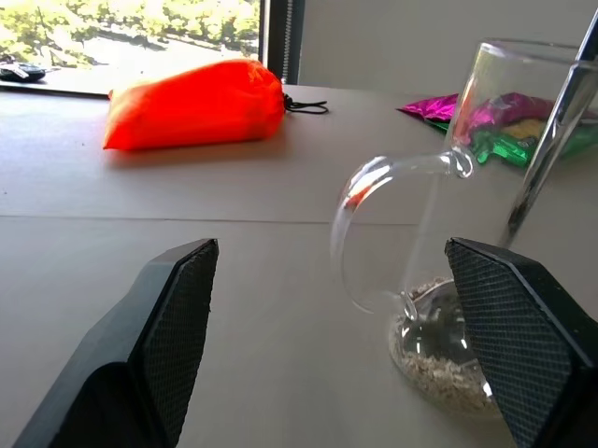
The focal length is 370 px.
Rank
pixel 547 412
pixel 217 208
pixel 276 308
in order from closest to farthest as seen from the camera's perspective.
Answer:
pixel 547 412, pixel 276 308, pixel 217 208

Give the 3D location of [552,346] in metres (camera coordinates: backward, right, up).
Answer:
(-0.062, 0.043, -0.021)

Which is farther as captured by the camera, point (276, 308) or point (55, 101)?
point (55, 101)

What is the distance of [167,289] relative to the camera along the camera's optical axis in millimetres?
70

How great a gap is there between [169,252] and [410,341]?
0.401 ft

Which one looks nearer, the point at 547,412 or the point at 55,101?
the point at 547,412

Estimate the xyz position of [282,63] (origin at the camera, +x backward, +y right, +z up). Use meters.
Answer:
(-0.783, -0.039, 0.345)

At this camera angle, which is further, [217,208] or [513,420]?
[217,208]

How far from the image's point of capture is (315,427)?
0.134 meters

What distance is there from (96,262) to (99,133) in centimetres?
21.2

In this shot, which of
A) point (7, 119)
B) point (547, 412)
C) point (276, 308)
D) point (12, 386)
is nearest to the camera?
point (547, 412)

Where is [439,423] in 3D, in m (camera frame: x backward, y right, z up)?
(-0.139, 0.053, -0.076)

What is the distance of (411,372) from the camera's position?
0.156 meters

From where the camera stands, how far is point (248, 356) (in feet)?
0.515

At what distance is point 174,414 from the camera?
6.9cm

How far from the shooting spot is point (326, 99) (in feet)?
1.832

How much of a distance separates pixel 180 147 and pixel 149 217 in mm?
122

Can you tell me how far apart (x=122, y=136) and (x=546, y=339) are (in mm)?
331

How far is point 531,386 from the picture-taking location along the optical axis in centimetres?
6.7

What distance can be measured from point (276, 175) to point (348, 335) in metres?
0.177

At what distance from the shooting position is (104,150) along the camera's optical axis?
0.328 m

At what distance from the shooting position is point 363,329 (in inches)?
6.89

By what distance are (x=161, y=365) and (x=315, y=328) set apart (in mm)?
117
